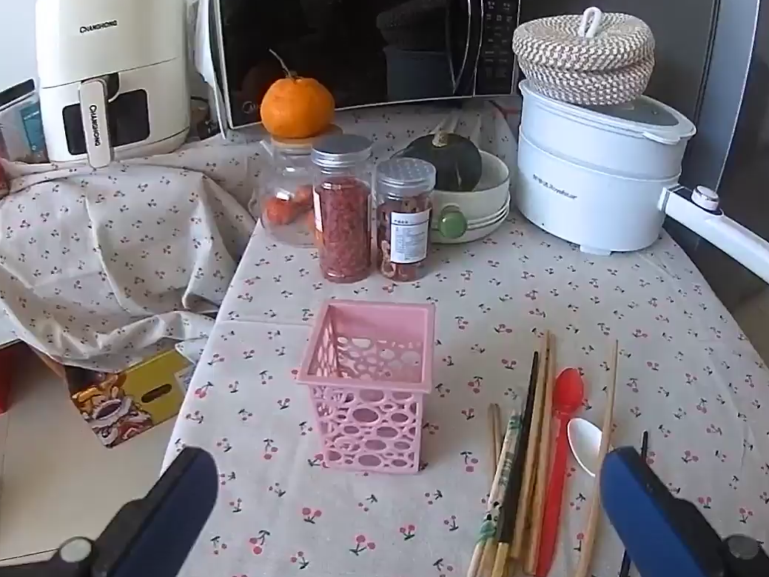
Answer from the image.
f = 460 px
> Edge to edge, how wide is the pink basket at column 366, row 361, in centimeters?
7.3 cm
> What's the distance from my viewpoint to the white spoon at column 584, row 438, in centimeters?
33.8 cm
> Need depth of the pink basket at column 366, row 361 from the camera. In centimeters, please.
33.7 cm
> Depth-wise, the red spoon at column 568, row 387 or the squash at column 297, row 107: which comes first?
the red spoon
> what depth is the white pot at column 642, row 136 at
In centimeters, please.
41.5 cm
